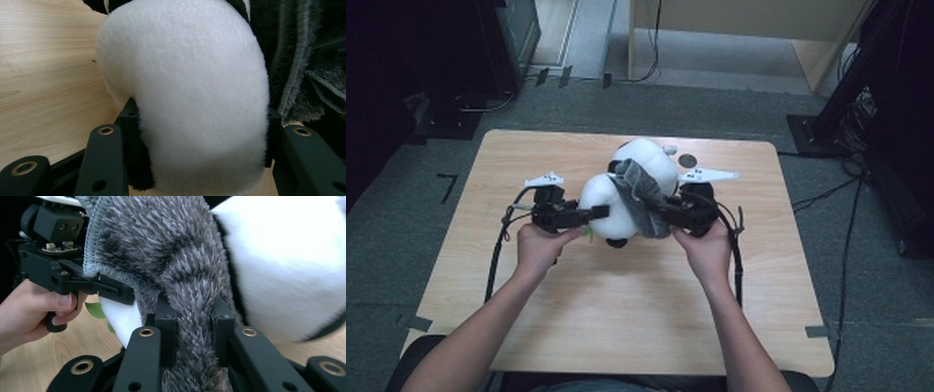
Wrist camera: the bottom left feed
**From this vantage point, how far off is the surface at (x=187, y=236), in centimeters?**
7.4cm.

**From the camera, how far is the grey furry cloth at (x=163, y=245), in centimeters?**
Somewhere near 7.7cm.

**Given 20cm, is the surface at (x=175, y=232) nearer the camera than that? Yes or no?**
yes

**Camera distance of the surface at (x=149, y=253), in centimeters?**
Maybe 8.0cm.

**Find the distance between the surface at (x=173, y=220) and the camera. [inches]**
I'd estimate 2.9in.

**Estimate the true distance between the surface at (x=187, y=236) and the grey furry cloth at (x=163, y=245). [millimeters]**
They're about 11mm apart.

